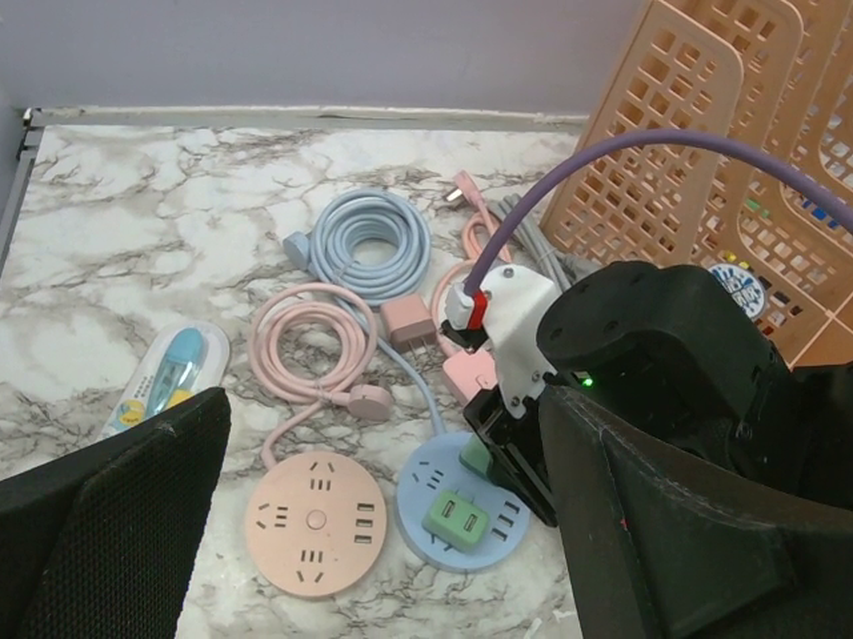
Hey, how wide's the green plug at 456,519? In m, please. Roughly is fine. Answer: 0.04
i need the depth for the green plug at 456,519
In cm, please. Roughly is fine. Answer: 41
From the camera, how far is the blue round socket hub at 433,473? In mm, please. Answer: 468
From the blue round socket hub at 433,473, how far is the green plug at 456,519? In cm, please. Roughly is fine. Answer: 6
